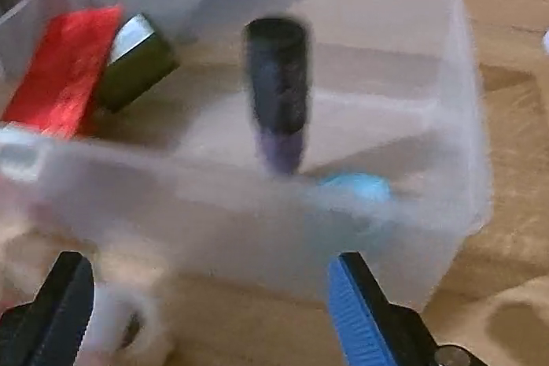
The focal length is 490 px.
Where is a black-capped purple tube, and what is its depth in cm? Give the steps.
Position in the image: (277, 94)
Endpoints: (249, 96), (309, 95)
Span in the image = √((309 - 249)² + (96 - 95)²) = 60 px
Actual span ≈ 2.4 cm
Distance = focal length × actual span / span in the image = 490 × 2.4 / 60 = 19.6 cm
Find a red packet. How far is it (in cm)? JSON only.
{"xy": [67, 70], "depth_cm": 26.9}
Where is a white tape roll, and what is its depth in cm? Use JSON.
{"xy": [138, 330], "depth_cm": 17.0}
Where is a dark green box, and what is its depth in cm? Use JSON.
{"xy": [141, 62], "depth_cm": 28.3}
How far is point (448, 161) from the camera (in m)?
0.191
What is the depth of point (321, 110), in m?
0.286
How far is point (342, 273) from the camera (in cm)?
10.7
